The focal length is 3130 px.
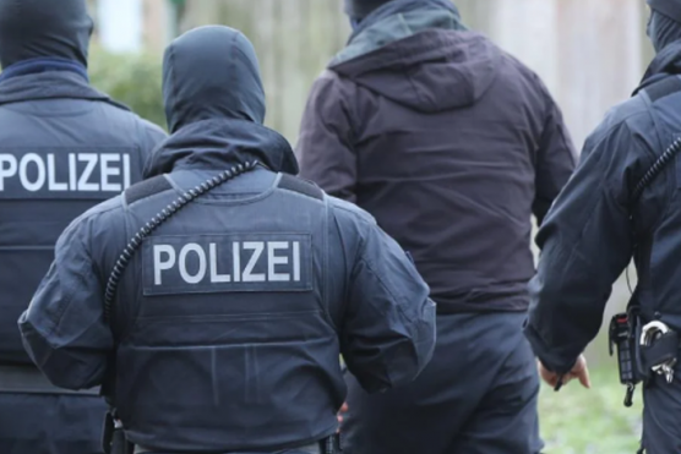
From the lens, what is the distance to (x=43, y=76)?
32.7 ft

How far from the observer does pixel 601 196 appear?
8.69 meters

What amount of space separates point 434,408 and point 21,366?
1.48 m

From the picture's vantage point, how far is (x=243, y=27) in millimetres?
19909

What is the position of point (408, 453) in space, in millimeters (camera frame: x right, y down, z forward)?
(225, 752, 10390)

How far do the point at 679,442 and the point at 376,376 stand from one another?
88cm

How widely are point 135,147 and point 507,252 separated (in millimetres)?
1446

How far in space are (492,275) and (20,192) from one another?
176 cm

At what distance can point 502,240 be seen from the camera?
34.8 ft

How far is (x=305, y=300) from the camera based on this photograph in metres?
7.74

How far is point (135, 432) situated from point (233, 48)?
1067mm

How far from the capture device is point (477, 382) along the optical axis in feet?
33.8

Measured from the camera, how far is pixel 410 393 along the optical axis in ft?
33.7

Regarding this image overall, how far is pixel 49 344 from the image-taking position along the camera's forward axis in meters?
7.71

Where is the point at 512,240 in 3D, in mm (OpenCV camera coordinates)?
(586, 46, 10663)

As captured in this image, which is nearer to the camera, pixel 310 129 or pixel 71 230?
pixel 71 230

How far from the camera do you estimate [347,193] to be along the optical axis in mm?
10414

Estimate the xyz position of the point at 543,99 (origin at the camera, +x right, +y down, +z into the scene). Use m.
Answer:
(0.71, -0.45, 10.97)

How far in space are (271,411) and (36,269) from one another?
2064 mm

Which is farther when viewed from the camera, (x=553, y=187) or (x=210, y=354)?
(x=553, y=187)

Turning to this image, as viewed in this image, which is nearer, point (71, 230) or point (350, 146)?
point (71, 230)
